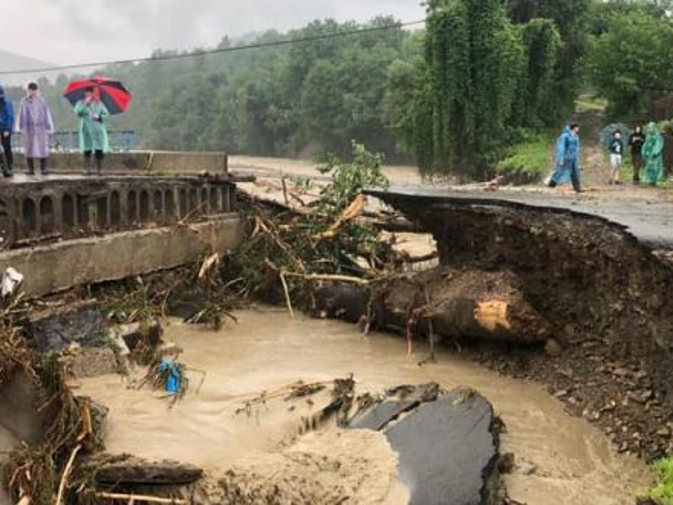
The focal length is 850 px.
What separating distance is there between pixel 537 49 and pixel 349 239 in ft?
86.7

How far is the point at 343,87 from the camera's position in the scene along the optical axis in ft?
238

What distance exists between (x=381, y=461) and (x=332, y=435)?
0.89 meters

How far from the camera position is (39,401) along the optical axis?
23.8 feet

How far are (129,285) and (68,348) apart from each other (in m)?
2.96

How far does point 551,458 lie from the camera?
709 centimetres

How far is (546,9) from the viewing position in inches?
1665

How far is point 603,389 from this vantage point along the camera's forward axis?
8.09m

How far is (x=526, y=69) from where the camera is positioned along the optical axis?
36.3 m

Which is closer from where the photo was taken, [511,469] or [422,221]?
[511,469]

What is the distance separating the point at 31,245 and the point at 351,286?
4309 mm

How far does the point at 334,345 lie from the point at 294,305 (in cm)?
176

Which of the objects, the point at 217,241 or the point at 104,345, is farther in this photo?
the point at 217,241

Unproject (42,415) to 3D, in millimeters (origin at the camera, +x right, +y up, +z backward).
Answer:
(-2485, -1381, -7204)

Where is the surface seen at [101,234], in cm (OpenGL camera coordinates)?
(-320, 23, -1177)

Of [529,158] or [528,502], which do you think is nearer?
[528,502]

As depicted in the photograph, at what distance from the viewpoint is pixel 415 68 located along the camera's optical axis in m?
42.3

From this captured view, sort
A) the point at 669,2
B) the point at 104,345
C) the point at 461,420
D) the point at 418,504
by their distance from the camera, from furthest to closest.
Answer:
the point at 669,2 → the point at 104,345 → the point at 461,420 → the point at 418,504

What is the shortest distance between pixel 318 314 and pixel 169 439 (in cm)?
489

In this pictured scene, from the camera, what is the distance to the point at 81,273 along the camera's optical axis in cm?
1113

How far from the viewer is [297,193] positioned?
1468 cm

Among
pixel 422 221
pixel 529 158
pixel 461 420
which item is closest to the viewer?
pixel 461 420

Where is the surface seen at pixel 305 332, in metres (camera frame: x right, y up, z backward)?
(-0.43, -1.12, -11.72)
